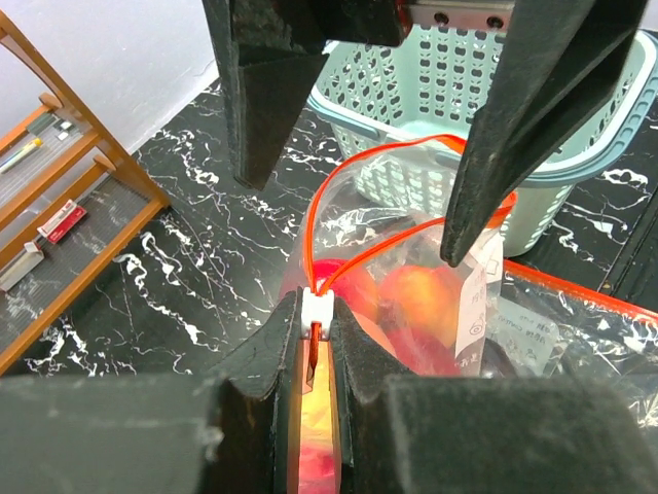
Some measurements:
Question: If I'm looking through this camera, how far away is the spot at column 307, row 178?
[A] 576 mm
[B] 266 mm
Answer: [A]

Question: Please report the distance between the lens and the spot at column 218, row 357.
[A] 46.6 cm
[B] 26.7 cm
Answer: [A]

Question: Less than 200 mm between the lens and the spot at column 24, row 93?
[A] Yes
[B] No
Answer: [B]

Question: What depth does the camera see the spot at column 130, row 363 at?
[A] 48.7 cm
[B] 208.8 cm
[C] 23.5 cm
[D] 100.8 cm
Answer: [A]

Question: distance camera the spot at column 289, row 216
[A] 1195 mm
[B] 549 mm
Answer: [B]

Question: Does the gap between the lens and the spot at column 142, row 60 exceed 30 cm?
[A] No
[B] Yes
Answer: [B]

